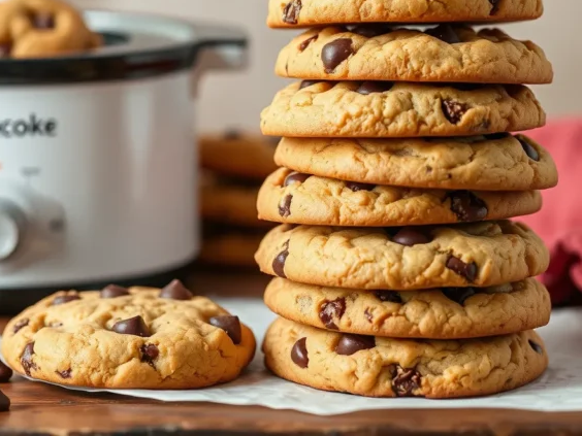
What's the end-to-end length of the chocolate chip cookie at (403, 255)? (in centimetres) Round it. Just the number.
9
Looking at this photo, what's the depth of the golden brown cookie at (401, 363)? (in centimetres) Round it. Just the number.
53
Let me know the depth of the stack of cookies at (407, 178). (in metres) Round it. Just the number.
0.52
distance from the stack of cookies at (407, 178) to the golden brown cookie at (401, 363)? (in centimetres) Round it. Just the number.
6
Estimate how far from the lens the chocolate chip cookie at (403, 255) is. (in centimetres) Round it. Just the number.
52
